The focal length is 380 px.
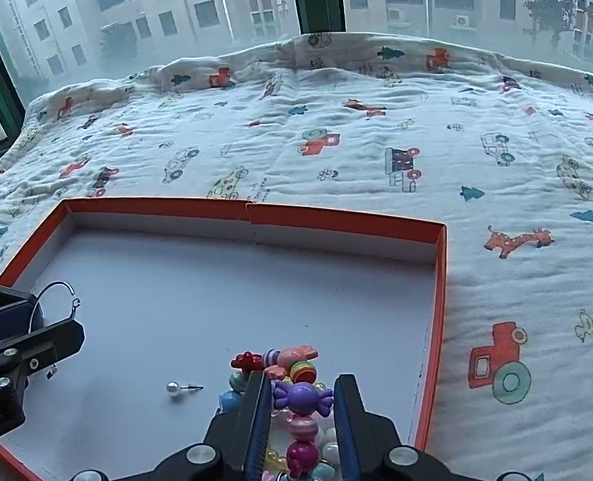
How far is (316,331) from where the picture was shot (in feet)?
0.621

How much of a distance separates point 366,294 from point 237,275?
7.9 centimetres

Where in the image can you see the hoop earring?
[57,290]

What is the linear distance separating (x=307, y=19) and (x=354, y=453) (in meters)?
0.478

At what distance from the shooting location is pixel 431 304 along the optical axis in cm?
18.8

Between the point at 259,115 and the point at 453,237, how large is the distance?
244 mm

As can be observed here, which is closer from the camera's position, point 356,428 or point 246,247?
point 356,428

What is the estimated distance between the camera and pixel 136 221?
0.889ft

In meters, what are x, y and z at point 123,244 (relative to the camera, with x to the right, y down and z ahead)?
(-0.134, 0.000, 0.269)

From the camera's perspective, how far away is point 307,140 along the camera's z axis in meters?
0.330

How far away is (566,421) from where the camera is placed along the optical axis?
128mm

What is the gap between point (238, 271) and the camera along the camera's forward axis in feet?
0.750

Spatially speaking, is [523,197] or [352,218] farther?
[523,197]

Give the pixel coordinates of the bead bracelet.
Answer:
(298, 412)

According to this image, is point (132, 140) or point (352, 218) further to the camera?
point (132, 140)

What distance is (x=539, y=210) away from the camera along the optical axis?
0.233 meters

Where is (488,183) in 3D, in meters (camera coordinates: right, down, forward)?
(0.146, -0.047, 0.259)

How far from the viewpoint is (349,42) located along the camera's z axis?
41.5 cm

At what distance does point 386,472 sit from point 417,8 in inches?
20.15
